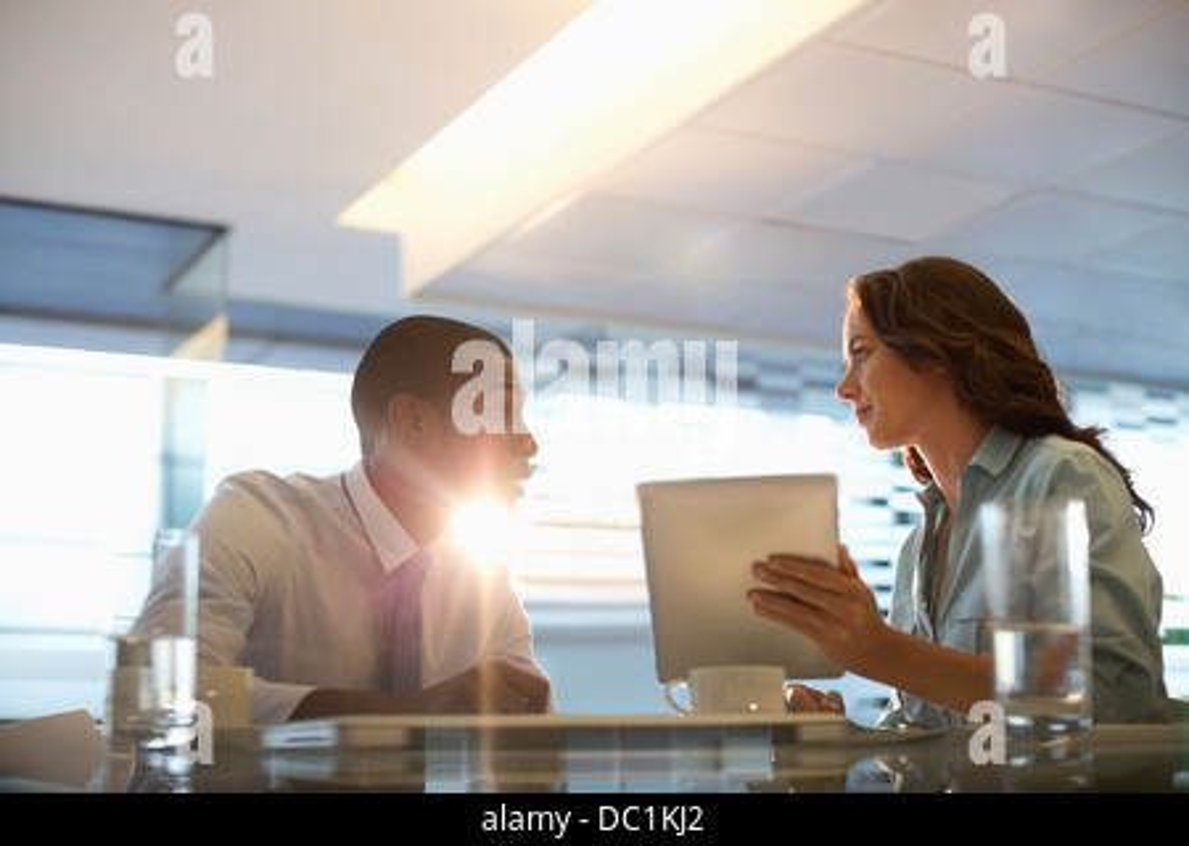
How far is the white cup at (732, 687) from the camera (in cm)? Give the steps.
Edge pixels: (664, 691), (785, 689)
Physical size ~ 12.1 cm
Apparent size = sqrt((785 - 664)**2 + (691 - 689)**2) = 121 px
Focal length ~ 1390 px
Distance = focal length * physical size / apparent size = 1390 * 12.1 / 121 = 139.0 cm
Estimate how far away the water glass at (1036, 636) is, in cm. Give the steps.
Edge pixels: (1036, 502), (1042, 742)
Physical size ~ 19.0 cm
Apparent size = sqrt((1042 - 1036)**2 + (742 - 502)**2) = 240 px
Distance = focal length * physical size / apparent size = 1390 * 19.0 / 240 = 110.0 cm
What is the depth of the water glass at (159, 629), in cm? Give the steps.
Edge pixels: (164, 529), (149, 747)
Physical size ~ 16.9 cm
Apparent size = sqrt((164 - 149)**2 + (747 - 529)**2) = 219 px
Distance = focal length * physical size / apparent size = 1390 * 16.9 / 219 = 107.3 cm
